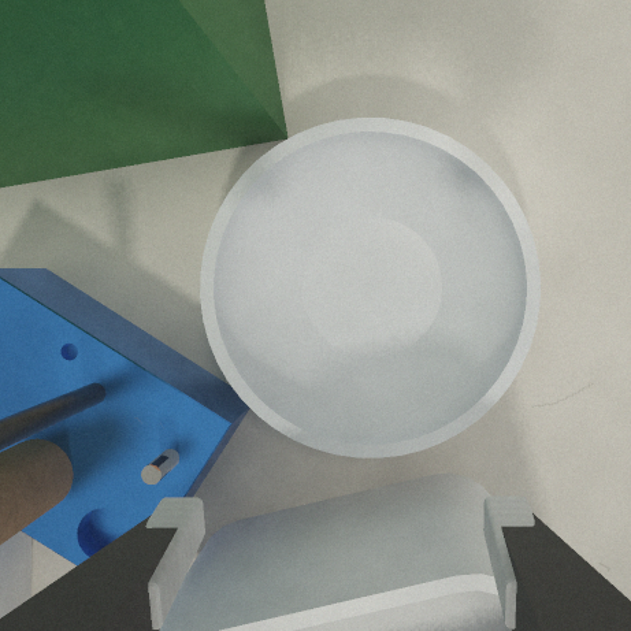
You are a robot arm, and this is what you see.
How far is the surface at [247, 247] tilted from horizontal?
About 48 deg.
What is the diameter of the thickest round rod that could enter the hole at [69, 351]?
About 0.006 m.
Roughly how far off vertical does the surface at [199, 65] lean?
About 0 deg.
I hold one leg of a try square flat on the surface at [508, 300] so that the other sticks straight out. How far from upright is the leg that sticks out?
About 55 deg.
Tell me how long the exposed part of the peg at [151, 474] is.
About 0.019 m.
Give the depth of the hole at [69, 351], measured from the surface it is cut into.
About 0.005 m.
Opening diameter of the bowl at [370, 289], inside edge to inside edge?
About 0.109 m.
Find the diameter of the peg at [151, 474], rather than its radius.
About 0.006 m.
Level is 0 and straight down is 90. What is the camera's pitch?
About 83 deg.
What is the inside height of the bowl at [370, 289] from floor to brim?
About 0.029 m.
